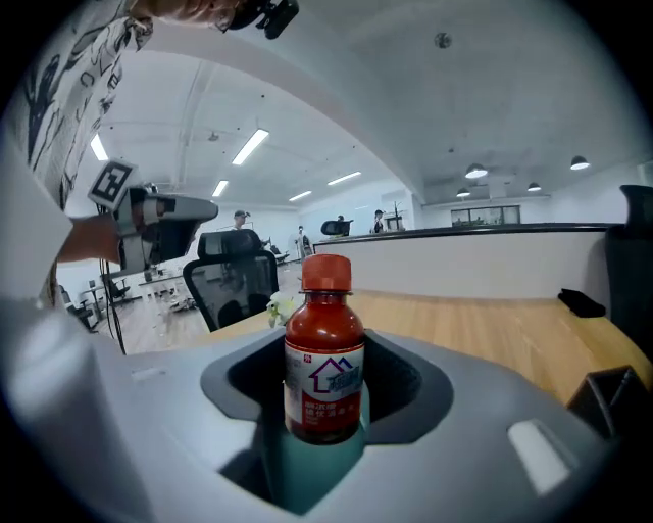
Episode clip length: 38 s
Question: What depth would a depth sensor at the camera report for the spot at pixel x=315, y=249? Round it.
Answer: Looks like 3ft.

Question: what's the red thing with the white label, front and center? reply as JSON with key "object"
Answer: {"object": "bottle"}

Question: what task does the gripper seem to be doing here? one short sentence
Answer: It seems to be picking up or handling a small red bottle at a desk.

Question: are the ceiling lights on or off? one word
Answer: On

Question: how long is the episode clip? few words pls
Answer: 38 seconds

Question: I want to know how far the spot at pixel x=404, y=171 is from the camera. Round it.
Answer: 8ft or so.

